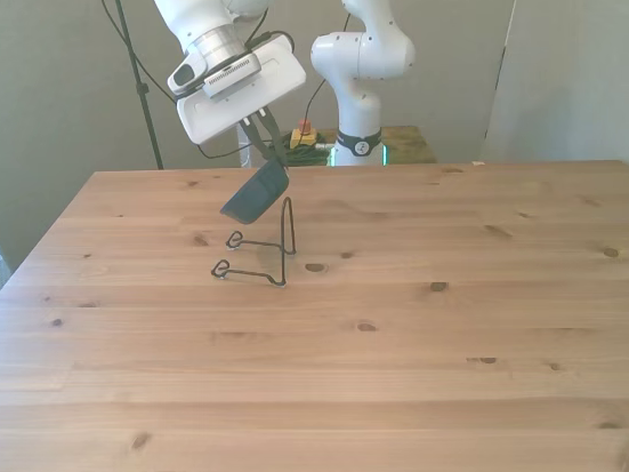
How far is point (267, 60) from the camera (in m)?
0.67
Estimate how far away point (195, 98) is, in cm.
66.5
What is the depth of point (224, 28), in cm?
64.1
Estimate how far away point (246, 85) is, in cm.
66.6
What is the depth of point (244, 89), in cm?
66.7
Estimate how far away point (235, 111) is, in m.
0.67
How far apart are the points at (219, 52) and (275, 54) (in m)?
0.08
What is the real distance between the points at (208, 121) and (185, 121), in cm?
3.3
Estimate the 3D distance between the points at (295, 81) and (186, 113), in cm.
16.8
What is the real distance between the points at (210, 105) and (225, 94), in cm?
2.8
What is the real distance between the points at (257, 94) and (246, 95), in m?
0.02
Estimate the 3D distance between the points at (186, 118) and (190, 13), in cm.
14.6
